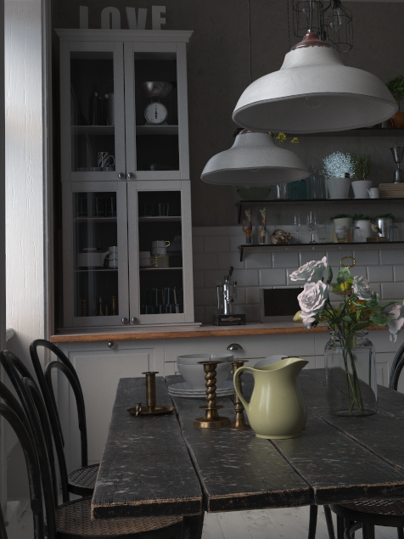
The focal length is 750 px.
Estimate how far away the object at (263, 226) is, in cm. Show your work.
Edges: (263, 207), (263, 244)
Physical span ≈ 24.9 cm
Span in pixels = 244 − 207 = 37 px
Distance = focal length × physical span / span in pixels = 750 × 24.9 / 37 = 504.7 cm
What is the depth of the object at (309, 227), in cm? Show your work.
Edges: (308, 212), (311, 243)
Physical span ≈ 21.4 cm
Span in pixels = √((311 − 308)² + (243 − 212)²) = 31 px
Distance = focal length × physical span / span in pixels = 750 × 21.4 / 31 = 517.7 cm
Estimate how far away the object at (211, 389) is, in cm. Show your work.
Edges: (211, 358), (210, 428)
Physical span ≈ 17.6 cm
Span in pixels = √((211 − 210)² + (428 − 358)²) = 70 px
Distance = focal length × physical span / span in pixels = 750 × 17.6 / 70 = 188.6 cm
